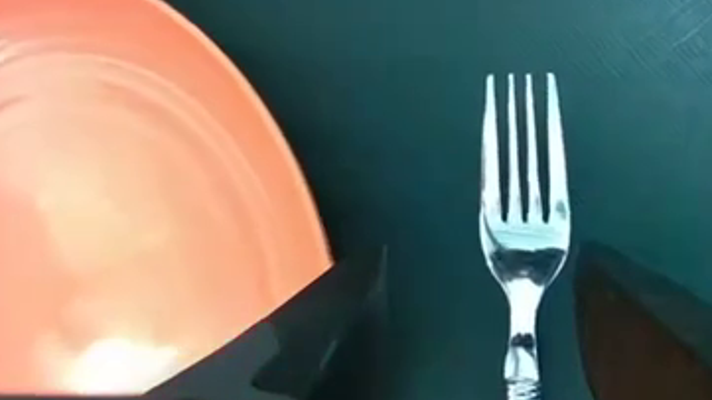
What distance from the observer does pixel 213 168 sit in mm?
225

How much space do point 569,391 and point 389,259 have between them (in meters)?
0.070

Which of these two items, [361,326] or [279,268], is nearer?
[361,326]

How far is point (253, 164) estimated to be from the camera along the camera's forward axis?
211 millimetres

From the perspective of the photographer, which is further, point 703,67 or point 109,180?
point 109,180

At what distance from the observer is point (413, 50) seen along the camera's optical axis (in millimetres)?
209

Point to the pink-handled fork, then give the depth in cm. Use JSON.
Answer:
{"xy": [523, 225], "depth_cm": 19.2}

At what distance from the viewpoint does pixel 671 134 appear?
0.182m

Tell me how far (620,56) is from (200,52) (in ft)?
0.427

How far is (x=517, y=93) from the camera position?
19.7 centimetres

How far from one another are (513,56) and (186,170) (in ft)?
0.390

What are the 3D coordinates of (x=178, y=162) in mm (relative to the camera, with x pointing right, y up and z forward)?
(-62, 14, 234)

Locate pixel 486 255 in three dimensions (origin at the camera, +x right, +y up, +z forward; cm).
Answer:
(4.0, -1.7, 19.7)

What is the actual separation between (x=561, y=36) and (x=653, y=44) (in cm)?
2.8

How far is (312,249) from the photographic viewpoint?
193mm

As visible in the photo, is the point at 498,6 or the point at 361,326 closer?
the point at 361,326

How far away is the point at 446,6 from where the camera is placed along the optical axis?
0.205 m

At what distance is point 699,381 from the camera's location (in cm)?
6.4
